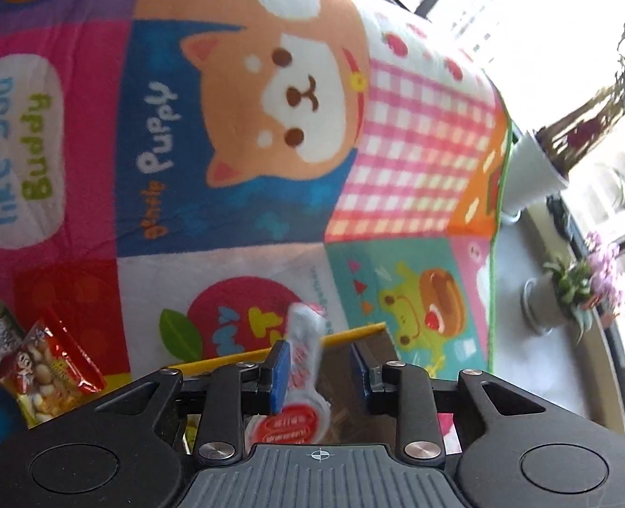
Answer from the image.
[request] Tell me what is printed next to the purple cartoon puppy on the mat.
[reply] The puppy is orange-brown, not purple; "Puppy" is printed beside it
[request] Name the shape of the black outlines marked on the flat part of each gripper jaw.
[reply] Oval, nearly circular
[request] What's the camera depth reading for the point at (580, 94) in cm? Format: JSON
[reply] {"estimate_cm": 137.6}
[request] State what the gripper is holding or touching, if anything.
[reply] A white packet with a red label is between the gripper's fingertips, but it isn't clear whether they are touching it.
